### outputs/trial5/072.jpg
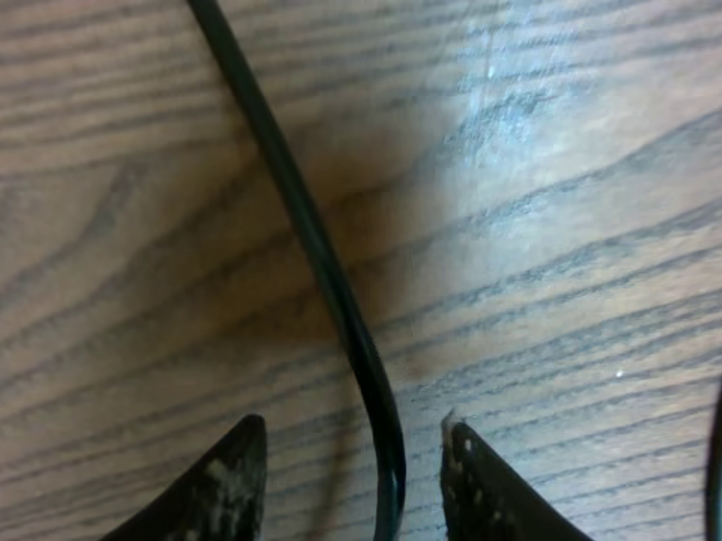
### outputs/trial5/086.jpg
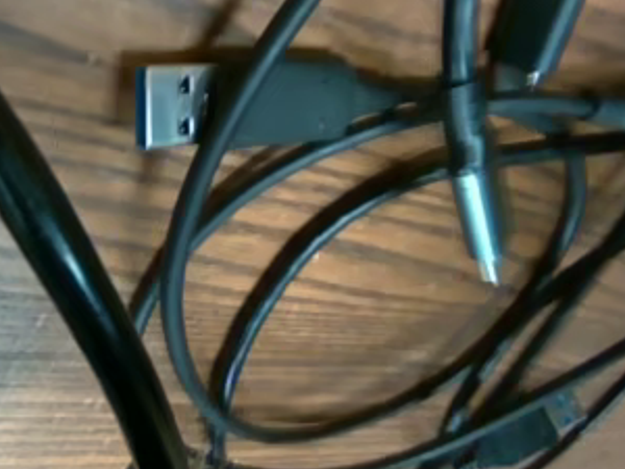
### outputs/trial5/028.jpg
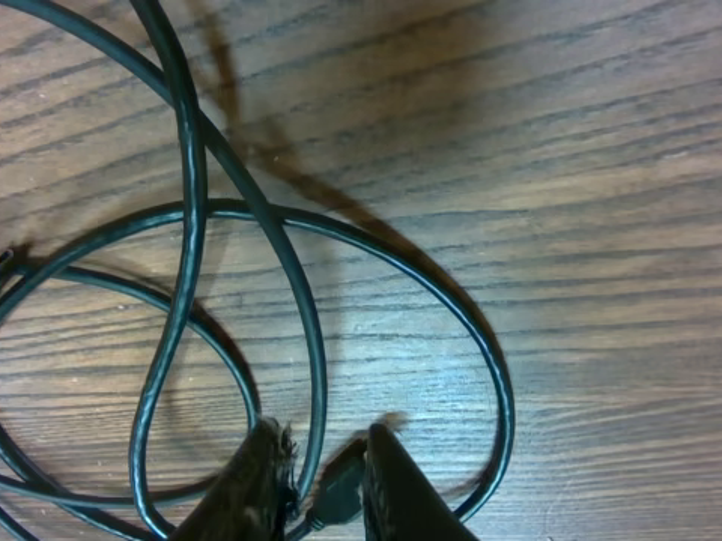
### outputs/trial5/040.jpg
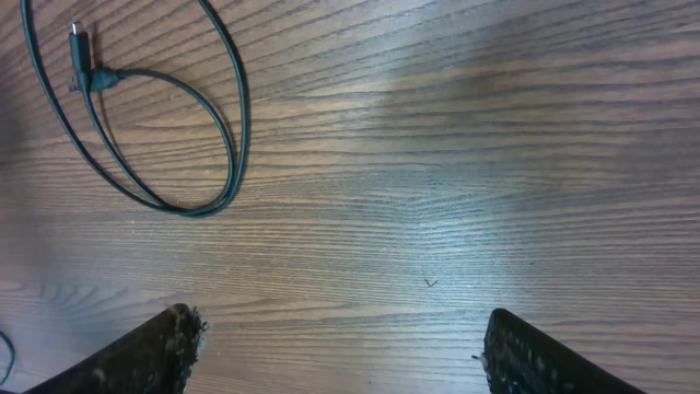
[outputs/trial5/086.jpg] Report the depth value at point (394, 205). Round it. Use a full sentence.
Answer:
Point (394, 205) lies at roughly 0.15 m from the camera.
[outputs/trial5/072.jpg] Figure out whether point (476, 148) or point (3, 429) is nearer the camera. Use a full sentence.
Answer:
Depth-wise, of point (3, 429) and point (476, 148), the nearer is point (476, 148).
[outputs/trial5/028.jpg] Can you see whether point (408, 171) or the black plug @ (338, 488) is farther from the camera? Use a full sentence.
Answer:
Comparing the black plug @ (338, 488) and point (408, 171), the more distant object is the black plug @ (338, 488).
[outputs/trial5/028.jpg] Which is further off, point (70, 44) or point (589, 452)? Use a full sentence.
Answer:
Ranking point (70, 44) and point (589, 452) by depth, the farther comes out as point (589, 452).
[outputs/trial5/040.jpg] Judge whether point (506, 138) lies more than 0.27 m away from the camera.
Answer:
nope
